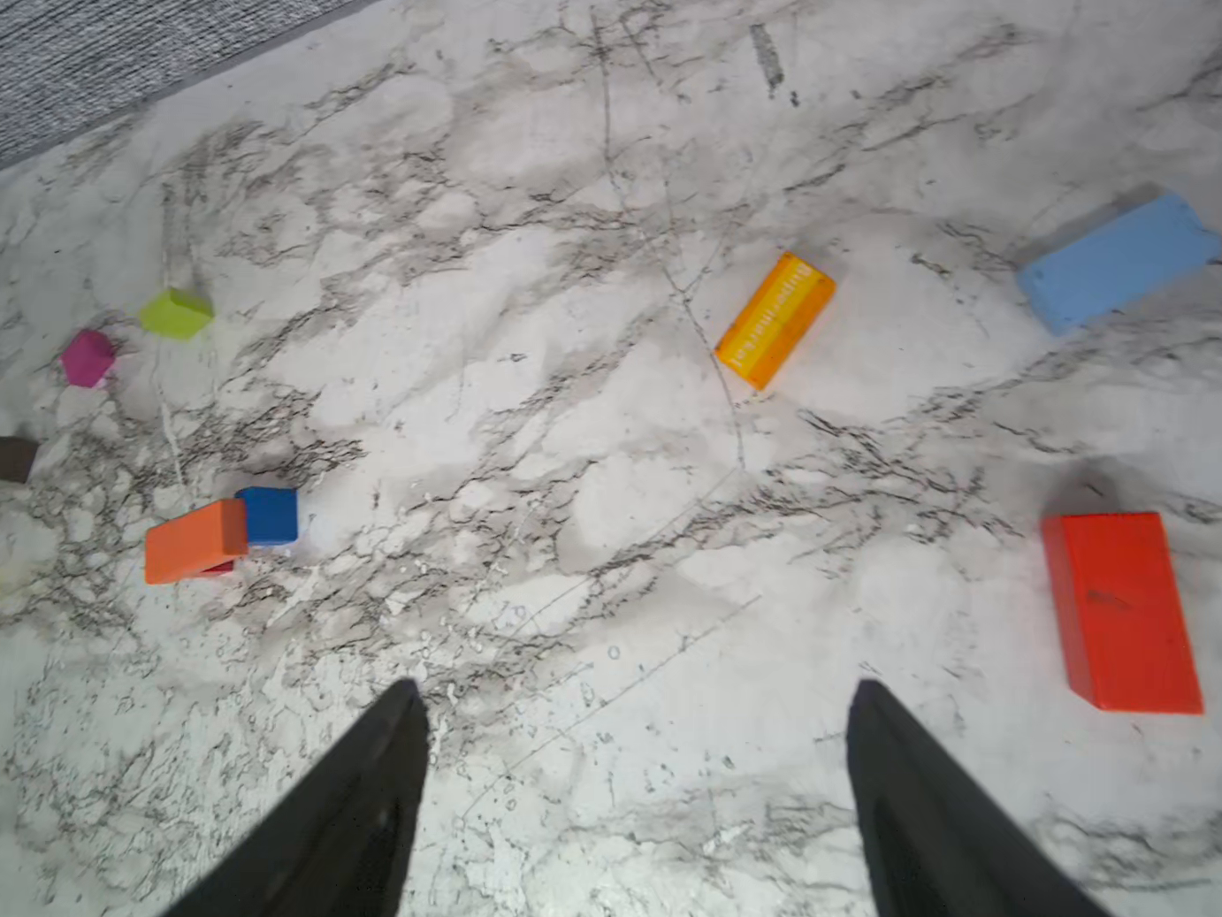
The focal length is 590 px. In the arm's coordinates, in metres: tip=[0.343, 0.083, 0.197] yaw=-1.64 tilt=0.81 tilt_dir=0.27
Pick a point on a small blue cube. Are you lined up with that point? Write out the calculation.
Small blue cube: at (269, 515)
Spot straight below the gripper: (772, 617)
Offset right in the picture ≈ -0.286 m
Offset up in the picture ≈ 0.048 m
Picture right, in the arm's axes = (cos(yaw), sin(yaw)) = (cos(-1.64), sin(-1.64)) = (-0.069, -0.998)
Picture up, in the arm's axes = (-sin(yaw), cos(yaw)) = (0.998, -0.069)
Move = offset right × picture right + offset up × picture up = -0.286 × (-0.069, -0.998) + 0.048 × (0.998, -0.069) = (0.068, 0.282) m
Target = tip + move = (0.343, 0.083) + (0.068, 0.282) = (0.411, 0.365) m
Distance to move = √(0.068² + 0.282²) = 0.290 m
Lined up (within 0.02 m)? 0.290 ≥ 0.02, so no
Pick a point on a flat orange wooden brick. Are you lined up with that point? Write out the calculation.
Flat orange wooden brick: at (196, 541)
Spot straight below the gripper: (772, 617)
Offset right in the picture ≈ -0.305 m
Offset up in the picture ≈ 0.033 m
Picture right, in the arm's axes = (cos(yaw), sin(yaw)) = (cos(-1.64), sin(-1.64)) = (-0.069, -0.998)
Picture up, in the arm's axes = (-sin(yaw), cos(yaw)) = (0.998, -0.069)
Move = offset right × picture right + offset up × picture up = -0.305 × (-0.069, -0.998) + 0.033 × (0.998, -0.069) = (0.054, 0.302) m
Target = tip + move = (0.343, 0.083) + (0.054, 0.302) = (0.397, 0.385) m
Distance to move = √(0.054² + 0.302²) = 0.307 m
Lined up (within 0.02 m)? 0.307 ≥ 0.02, so no
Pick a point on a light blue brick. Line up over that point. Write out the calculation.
Light blue brick: at (1118, 263)
Spot straight below the gripper: (772, 617)
Offset right in the picture ≈ 0.146 m
Offset up in the picture ≈ 0.127 m
Picture right, in the arm's axes = (cos(yaw), sin(yaw)) = (cos(-1.64), sin(-1.64)) = (-0.069, -0.998)
Picture up, in the arm's axes = (-sin(yaw), cos(yaw)) = (0.998, -0.069)
Move = offset right × picture right + offset up × picture up = 0.146 × (-0.069, -0.998) + 0.127 × (0.998, -0.069) = (0.117, -0.154) m
Target = tip + move = (0.343, 0.083) + (0.117, -0.154) = (0.460, -0.071) m
Distance to move = √(0.117² + (-0.154)²) = 0.193 m
Lined up already (within 0.02 m)? 0.193 ≥ 0.02, so no
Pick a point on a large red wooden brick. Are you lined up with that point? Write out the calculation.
Large red wooden brick: at (1122, 612)
Spot straight below the gripper: (772, 617)
Offset right in the picture ≈ 0.120 m
Offset up in the picture ≈ 0.006 m
Picture right, in the arm's axes = (cos(yaw), sin(yaw)) = (cos(-1.64), sin(-1.64)) = (-0.069, -0.998)
Picture up, in the arm's axes = (-sin(yaw), cos(yaw)) = (0.998, -0.069)
Move = offset right × picture right + offset up × picture up = 0.120 × (-0.069, -0.998) + 0.006 × (0.998, -0.069) = (-0.002, -0.120) m
Target = tip + move = (0.343, 0.083) + (-0.002, -0.120) = (0.341, -0.037) m
Distance to move = √((-0.002)² + (-0.120)²) = 0.120 m
Lined up (within 0.02 m)? 0.120 ≥ 0.02, so no
